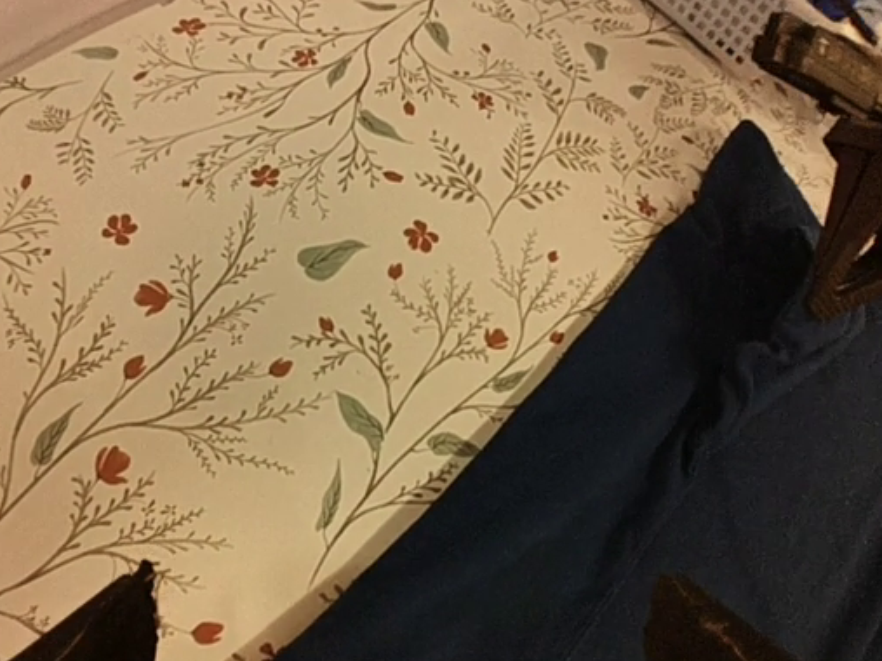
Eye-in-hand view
The camera is separated from the navy blue T-shirt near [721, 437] by 26.2 centimetres.
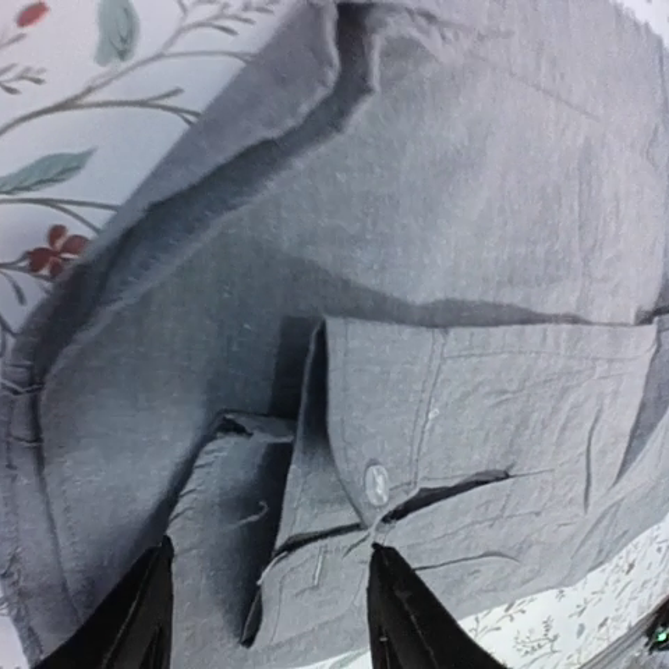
The camera is separated from the grey cloth near [423, 261] by 15.2 centimetres.
